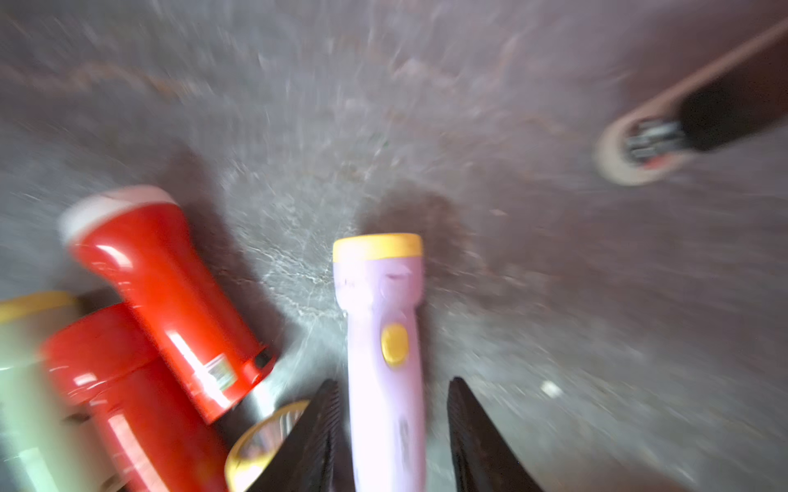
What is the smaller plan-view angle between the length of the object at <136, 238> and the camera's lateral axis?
roughly 56 degrees
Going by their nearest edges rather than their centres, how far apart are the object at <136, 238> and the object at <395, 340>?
roughly 6.6 cm
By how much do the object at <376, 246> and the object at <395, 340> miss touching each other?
roughly 2.8 cm
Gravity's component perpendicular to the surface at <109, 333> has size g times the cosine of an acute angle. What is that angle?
roughly 39 degrees
